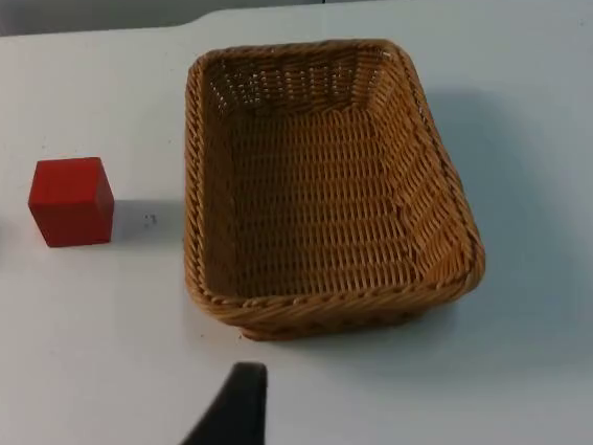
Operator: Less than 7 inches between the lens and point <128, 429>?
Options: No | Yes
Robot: No
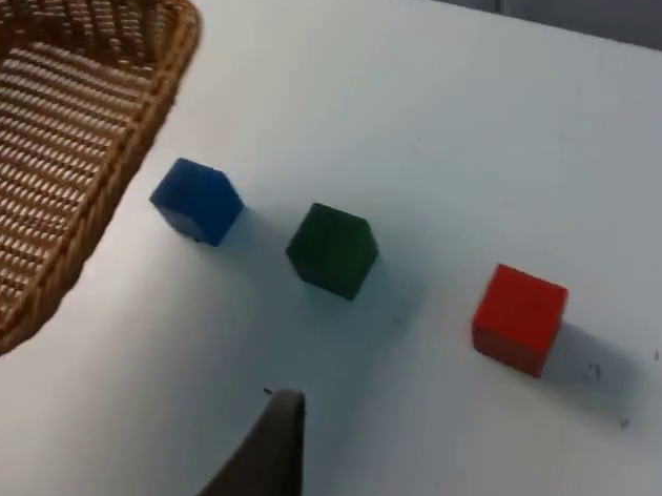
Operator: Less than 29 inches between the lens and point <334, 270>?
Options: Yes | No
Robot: Yes
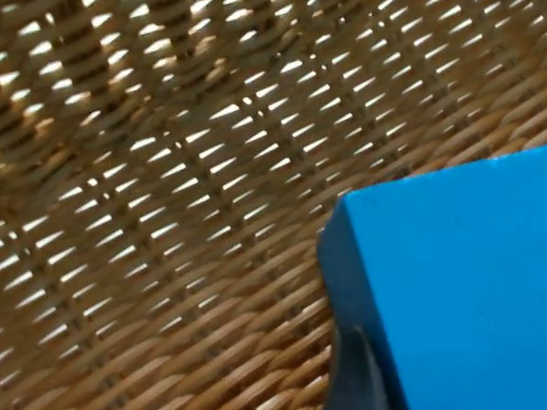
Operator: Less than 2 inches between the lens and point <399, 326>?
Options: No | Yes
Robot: No
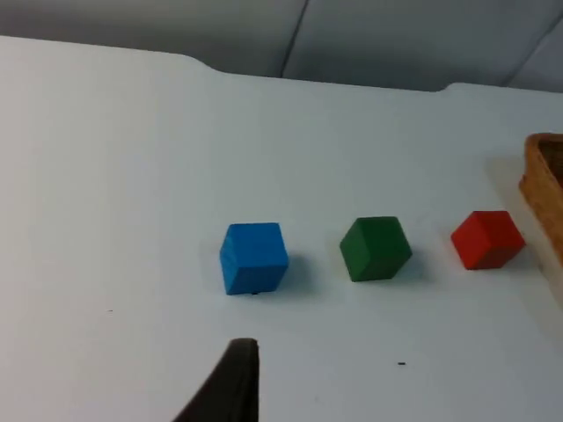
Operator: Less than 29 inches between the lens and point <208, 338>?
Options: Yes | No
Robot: Yes
